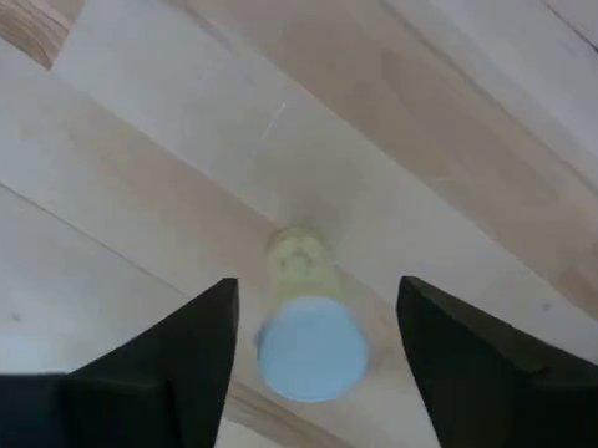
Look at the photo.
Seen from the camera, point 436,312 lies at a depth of 84 mm.
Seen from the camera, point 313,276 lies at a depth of 115 mm.
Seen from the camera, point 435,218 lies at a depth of 152 mm.
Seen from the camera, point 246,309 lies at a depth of 160 mm.
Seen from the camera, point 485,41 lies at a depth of 132 mm.
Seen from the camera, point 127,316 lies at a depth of 158 mm.
